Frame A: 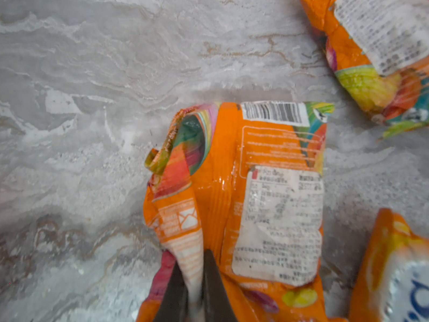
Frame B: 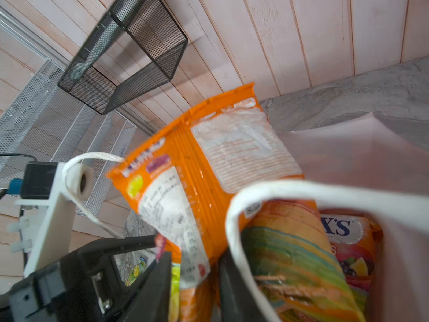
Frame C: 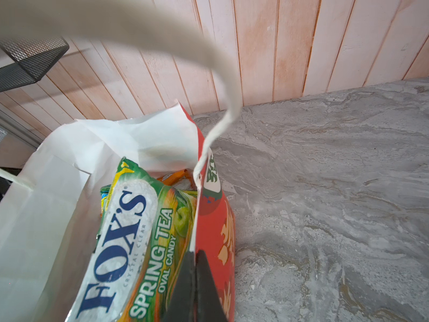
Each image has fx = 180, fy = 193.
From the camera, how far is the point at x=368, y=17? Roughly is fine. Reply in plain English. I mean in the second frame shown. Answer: The camera sees the point at x=368, y=17 at a depth of 0.33 metres.
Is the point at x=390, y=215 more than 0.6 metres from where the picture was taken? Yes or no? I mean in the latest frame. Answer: no
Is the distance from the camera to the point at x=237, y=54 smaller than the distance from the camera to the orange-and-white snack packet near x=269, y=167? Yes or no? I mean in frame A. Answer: no
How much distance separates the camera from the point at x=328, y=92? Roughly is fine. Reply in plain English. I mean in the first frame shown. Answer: Relative to the camera, the point at x=328, y=92 sits at a depth of 0.15 metres.
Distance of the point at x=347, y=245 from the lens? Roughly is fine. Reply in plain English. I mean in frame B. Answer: The point at x=347, y=245 lies at roughly 0.24 metres from the camera.
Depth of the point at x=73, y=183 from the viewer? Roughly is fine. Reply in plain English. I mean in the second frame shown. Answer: The image puts the point at x=73, y=183 at a depth of 0.15 metres.
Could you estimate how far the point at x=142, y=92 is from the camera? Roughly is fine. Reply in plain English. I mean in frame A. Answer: As far as I can tell, the point at x=142, y=92 is 0.14 metres from the camera.
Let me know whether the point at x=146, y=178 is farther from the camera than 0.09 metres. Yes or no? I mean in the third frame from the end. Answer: yes
